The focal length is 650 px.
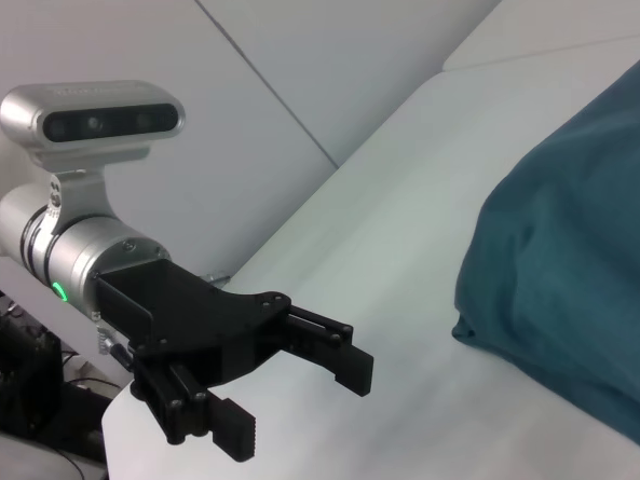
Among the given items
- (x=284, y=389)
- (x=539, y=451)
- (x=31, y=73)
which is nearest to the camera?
(x=539, y=451)

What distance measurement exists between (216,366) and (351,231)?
0.378m

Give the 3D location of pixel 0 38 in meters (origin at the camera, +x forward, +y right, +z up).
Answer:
(0.702, -0.339, 0.214)

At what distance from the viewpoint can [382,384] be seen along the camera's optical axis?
0.443 meters

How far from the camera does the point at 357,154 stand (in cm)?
83.9

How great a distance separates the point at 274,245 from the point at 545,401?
50.8 centimetres

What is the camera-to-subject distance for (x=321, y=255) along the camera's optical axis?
2.247 feet

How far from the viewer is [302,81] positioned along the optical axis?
0.851 m

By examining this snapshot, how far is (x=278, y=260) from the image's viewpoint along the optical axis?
760mm

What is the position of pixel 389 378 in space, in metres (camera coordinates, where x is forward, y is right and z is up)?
(0.442, 0.047, -0.094)

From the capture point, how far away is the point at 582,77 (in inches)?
22.29

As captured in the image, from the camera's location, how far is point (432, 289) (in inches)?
19.14

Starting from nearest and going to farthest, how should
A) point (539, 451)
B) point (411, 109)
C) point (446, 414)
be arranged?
point (539, 451) < point (446, 414) < point (411, 109)

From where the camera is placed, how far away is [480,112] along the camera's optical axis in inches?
26.11

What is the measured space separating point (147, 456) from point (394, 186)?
0.358 m

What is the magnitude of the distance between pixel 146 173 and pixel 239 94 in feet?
0.498

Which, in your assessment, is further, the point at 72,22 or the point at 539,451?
the point at 72,22

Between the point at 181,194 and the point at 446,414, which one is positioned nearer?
the point at 446,414

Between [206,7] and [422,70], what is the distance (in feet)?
1.001

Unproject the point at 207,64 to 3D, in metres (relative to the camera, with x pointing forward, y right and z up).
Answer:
(0.801, -0.137, 0.214)

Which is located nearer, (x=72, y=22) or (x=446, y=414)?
(x=446, y=414)

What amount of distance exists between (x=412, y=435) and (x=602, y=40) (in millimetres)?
409

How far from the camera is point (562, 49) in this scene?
0.638m
